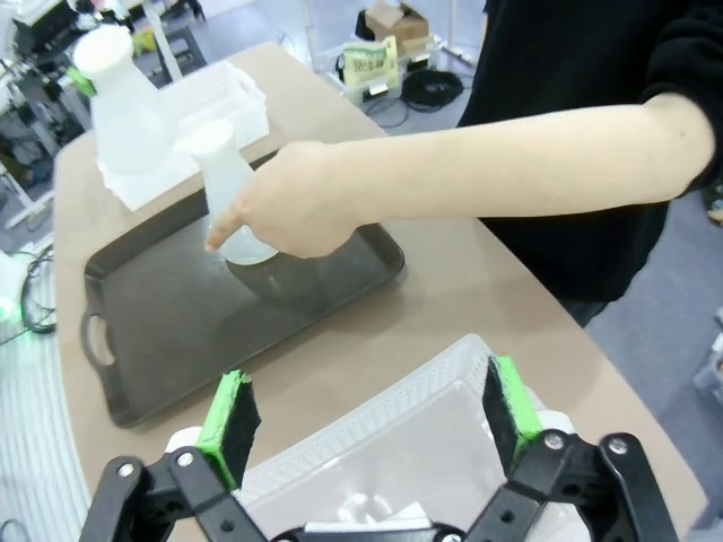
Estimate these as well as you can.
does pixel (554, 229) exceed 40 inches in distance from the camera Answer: no
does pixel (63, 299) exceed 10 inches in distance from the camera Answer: yes
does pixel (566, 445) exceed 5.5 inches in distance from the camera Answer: no
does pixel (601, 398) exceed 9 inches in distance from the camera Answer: yes
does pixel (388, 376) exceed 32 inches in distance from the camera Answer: no
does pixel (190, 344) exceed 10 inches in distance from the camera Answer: yes
